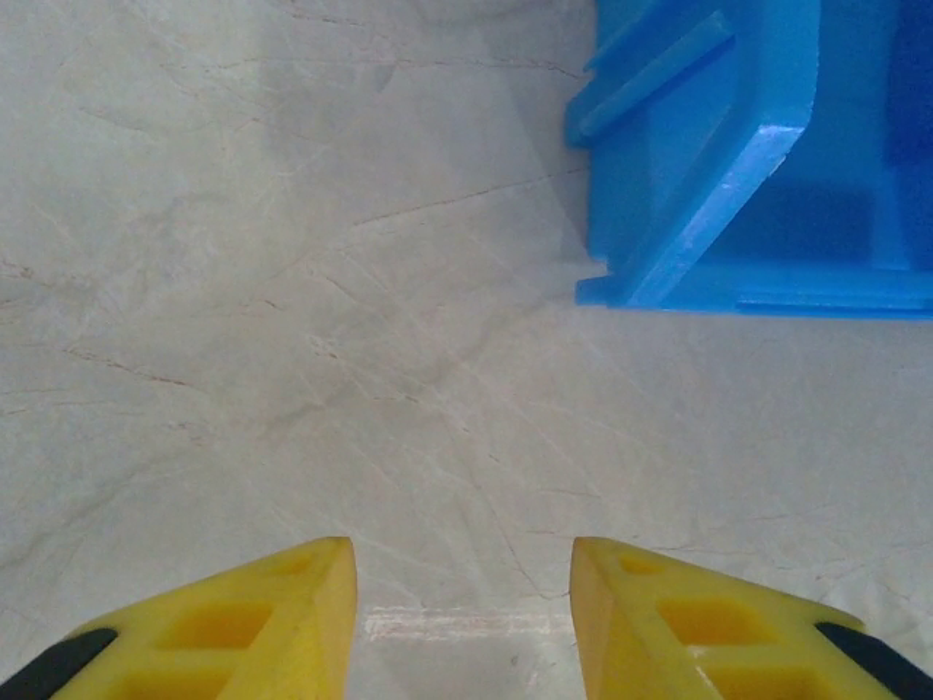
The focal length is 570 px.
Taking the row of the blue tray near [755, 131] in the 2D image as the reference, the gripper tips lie below it.
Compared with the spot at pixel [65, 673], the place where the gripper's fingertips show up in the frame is higher.
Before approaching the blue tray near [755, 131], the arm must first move 6 cm right and 6 cm up.
